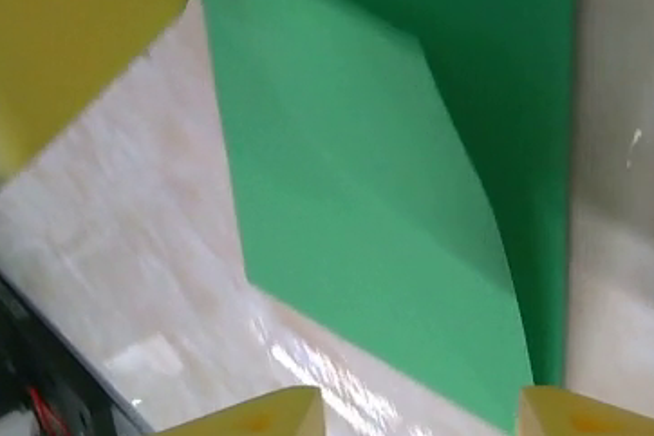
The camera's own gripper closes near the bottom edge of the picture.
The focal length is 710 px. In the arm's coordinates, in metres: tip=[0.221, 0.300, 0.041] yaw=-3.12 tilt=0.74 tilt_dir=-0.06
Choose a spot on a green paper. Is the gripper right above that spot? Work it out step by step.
Green paper: at (364, 210)
Where the gripper would land: (555, 311)
Gap right in the image ≈ -0.044 m
Gap up in the image ≈ 0.004 m
Image right, in the arm's axes = (cos(yaw), sin(yaw)) = (cos(-3.12), sin(-3.12)) = (-1.000, -0.022)
Image up, in the arm's axes = (-sin(yaw), cos(yaw)) = (0.022, -1.000)
Move = gap right · image right + gap up · image up = -0.044 · (-1.000, -0.022) + 0.004 · (0.022, -1.000) = (0.044, -0.003) m
New position = tip + move = (0.221, 0.300) + (0.044, -0.003) = (0.265, 0.297) m
Distance to move = √(0.044² + (-0.003)²) = 0.044 m
Lined up (within 0.02 m)? 0.044 ≥ 0.02, so no
